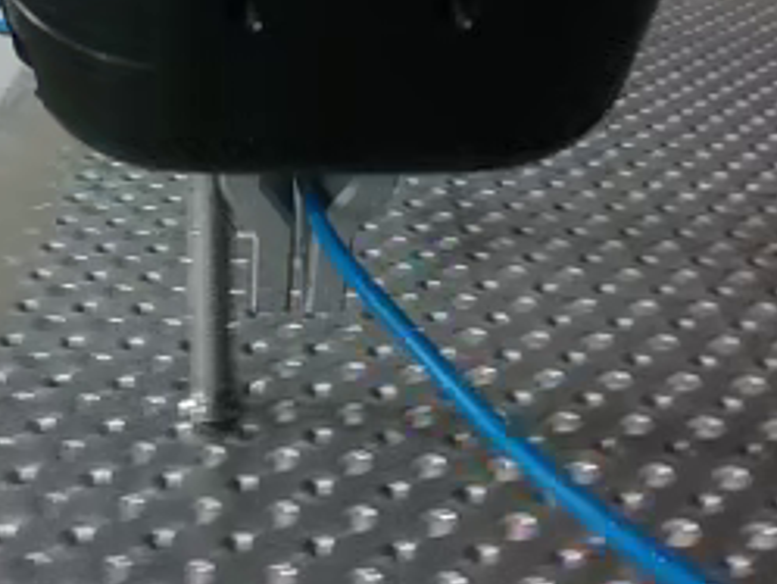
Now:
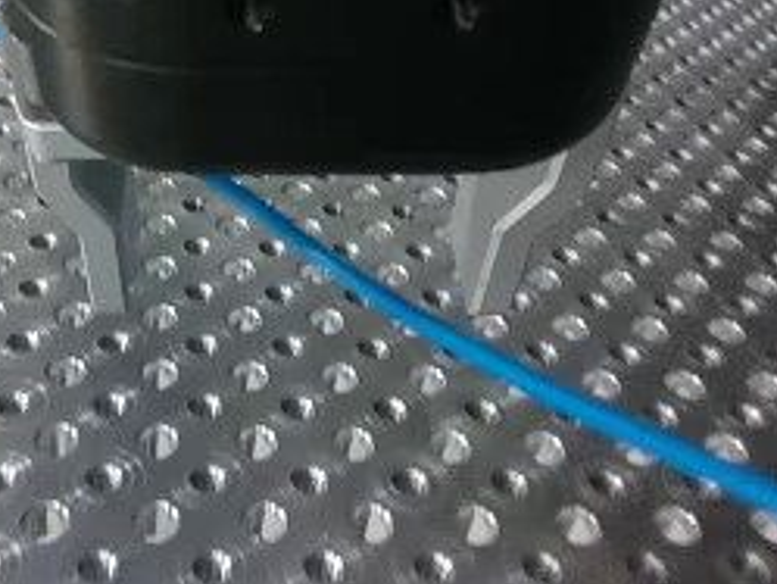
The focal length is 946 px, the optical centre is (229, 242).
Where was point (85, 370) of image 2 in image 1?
out of view
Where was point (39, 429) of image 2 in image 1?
out of view
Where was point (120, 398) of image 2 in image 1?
out of view
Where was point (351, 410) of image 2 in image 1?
out of view
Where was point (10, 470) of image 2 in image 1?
out of view
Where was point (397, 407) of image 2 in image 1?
out of view
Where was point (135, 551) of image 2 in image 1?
out of view
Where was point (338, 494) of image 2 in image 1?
out of view
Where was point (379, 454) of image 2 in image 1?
out of view
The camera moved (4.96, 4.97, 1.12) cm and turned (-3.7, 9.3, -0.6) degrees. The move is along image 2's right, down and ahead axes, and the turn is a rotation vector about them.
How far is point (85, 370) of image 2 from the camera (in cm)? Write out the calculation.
Same point in image 1: out of view, so can't triangulate
Estimated depth ≈ 20.7 cm
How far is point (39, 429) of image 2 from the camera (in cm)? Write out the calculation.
Same point in image 1: out of view, so can't triangulate
Estimated depth ≈ 19.1 cm
